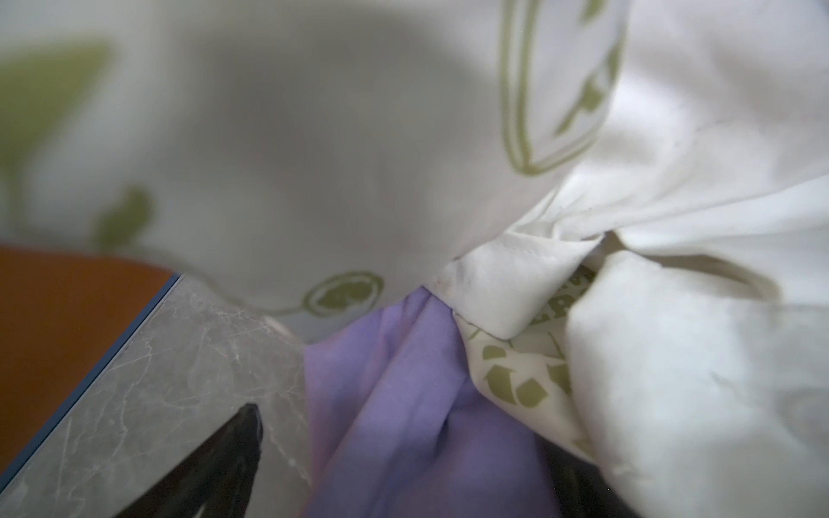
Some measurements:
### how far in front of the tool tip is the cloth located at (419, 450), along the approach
0.6 cm

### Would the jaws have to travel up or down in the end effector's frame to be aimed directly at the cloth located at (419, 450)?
down

